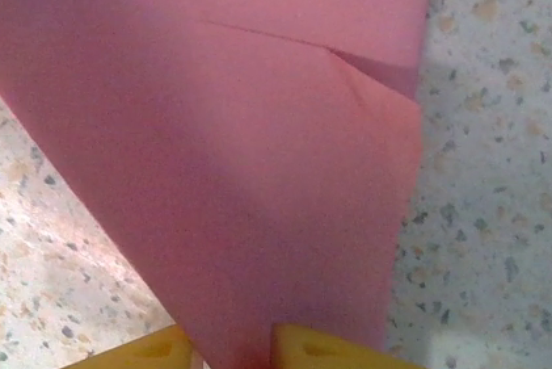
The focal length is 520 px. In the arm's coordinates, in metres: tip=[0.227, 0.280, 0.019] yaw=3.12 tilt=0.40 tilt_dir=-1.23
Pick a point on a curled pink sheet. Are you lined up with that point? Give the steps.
Curled pink sheet: pixel (193, 13)
Going straight down, the gripper lands at: (239, 341)
Offset right in the image ≈ -0.008 m
Offset up in the image ≈ 0.061 m
Image right, in the arm's axes = (cos(yaw), sin(yaw)) = (cos(3.12), sin(3.12)) = (-1.000, 0.022)
Image up, in the arm's axes = (-sin(yaw), cos(yaw)) = (-0.022, -1.000)
Move = offset right · image right + offset up · image up = -0.008 · (-1.000, 0.022) + 0.061 · (-0.022, -1.000) = (0.007, -0.061) m
New position = tip + move = (0.227, 0.280) + (0.007, -0.061) = (0.234, 0.219) m
Distance to move = √(0.007² + (-0.061)²) = 0.061 m
Lined up (within 0.02 m)? 0.061 ≥ 0.02, so no
